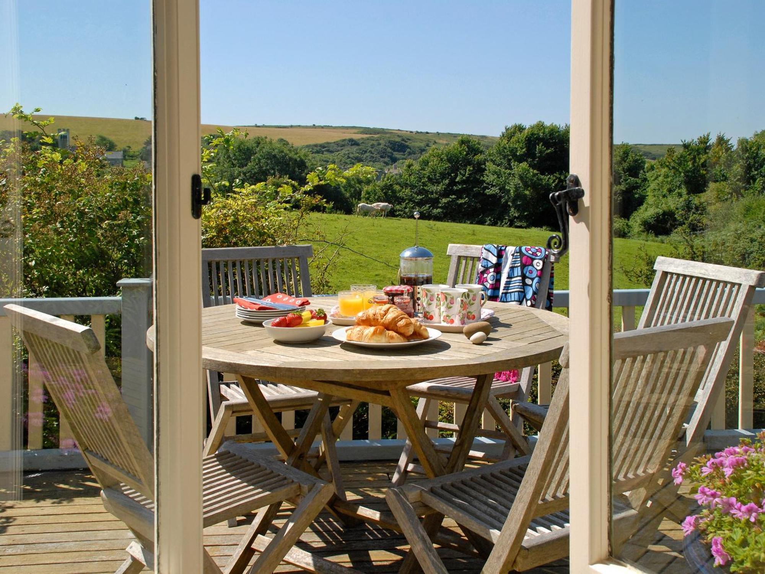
Question: How far off is the plate of croissants @ [385, 329] from whoever took this picture?
A: 4.3 feet B: 8.5 feet C: 16.7 feet D: 2.2 feet
Answer: B

Question: Looking at this photo, what's the depth of the black door latch @ [563, 212]?
A: 6.7 feet B: 9.8 feet
Answer: A

Question: depth of the white plate @ [385, 345]
A: 4.7 feet B: 8.4 feet
Answer: B

Question: Can you measure the plate of croissants @ [385, 329] to the black door latch @ [563, 212]?
A: 2.3 feet B: 4.1 feet
Answer: A

Question: Tell me how much more distant the blue and pink patterned towel @ [513, 274] is than the surface at [57, 203].
A: 5.3 feet B: 8.6 feet C: 14.0 feet
Answer: A

Question: Checking: how far is the bowl of strawberries from my camera right now?
A: 4.0 feet B: 0.8 feet C: 8.8 feet D: 1.8 feet
Answer: C

Question: What is the depth value of the red patterned napkin @ [273, 300]?
A: 9.8 feet B: 2.4 feet C: 1.2 feet D: 4.9 feet
Answer: A

